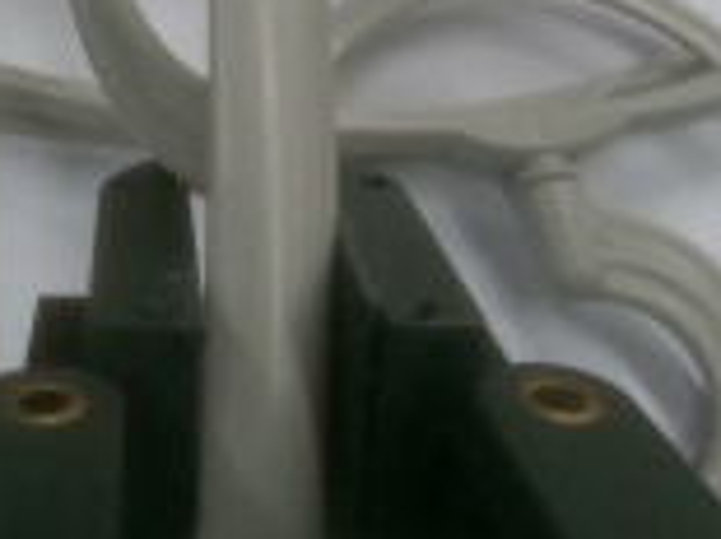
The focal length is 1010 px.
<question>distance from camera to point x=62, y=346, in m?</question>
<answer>approx. 0.086 m</answer>
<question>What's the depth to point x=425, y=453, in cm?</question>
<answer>approx. 8.3 cm</answer>
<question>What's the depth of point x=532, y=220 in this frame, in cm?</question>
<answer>approx. 23.8 cm</answer>
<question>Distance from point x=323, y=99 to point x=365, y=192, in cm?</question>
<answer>approx. 1.0 cm</answer>
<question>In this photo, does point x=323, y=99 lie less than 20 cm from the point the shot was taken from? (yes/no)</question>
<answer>yes</answer>
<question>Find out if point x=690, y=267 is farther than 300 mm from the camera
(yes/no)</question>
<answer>no</answer>
